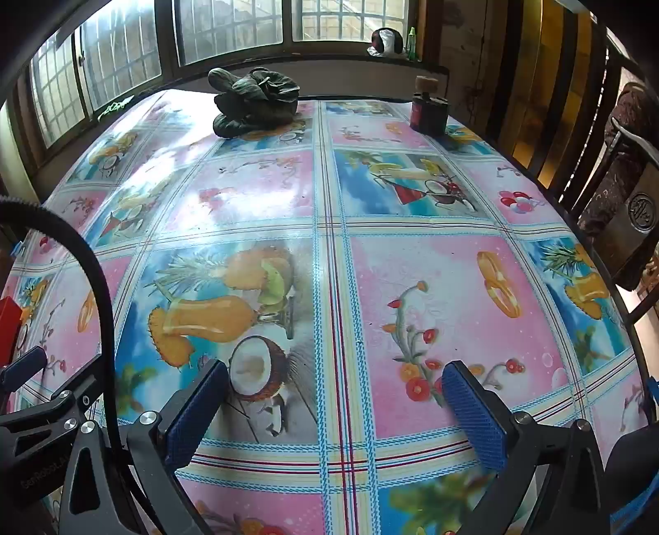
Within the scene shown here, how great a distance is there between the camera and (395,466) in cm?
8.7

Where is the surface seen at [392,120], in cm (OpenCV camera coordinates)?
(10.0, -28.2, 33.9)

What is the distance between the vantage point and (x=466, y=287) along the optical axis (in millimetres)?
141

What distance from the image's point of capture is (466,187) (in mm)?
213

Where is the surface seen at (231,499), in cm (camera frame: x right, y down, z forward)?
(-4.4, 9.0, 7.6)

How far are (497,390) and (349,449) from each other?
0.262 feet

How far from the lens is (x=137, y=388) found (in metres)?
0.102

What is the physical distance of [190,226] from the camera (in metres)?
0.176

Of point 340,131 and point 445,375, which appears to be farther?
point 340,131

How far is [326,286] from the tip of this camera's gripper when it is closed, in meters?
0.042

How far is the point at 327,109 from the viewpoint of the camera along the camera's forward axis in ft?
1.224

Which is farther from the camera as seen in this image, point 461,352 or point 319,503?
point 461,352

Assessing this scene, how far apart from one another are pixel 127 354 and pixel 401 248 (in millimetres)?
188

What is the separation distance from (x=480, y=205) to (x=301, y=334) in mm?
196

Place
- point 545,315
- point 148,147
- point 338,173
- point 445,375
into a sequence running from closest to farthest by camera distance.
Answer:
point 445,375
point 545,315
point 338,173
point 148,147

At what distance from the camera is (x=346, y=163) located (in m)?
0.230

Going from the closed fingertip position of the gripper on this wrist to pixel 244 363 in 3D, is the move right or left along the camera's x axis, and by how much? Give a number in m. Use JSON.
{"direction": "left", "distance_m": 0.044}

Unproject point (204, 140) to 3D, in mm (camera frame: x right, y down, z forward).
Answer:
(-199, -238, 307)

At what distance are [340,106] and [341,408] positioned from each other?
492 millimetres

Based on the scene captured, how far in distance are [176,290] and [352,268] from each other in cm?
11.3

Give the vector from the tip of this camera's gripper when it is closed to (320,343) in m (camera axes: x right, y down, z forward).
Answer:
(-0.007, -0.012, -0.007)

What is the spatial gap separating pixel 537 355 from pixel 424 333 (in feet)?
0.254

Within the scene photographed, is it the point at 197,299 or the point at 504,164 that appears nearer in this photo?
the point at 197,299

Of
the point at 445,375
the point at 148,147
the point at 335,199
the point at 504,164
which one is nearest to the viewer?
the point at 445,375

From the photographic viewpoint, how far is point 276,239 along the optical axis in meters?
0.164

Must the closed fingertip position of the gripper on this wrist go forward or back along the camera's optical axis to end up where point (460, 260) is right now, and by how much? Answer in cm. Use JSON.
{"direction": "forward", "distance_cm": 2.5}

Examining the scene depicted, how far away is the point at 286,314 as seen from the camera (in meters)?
0.132
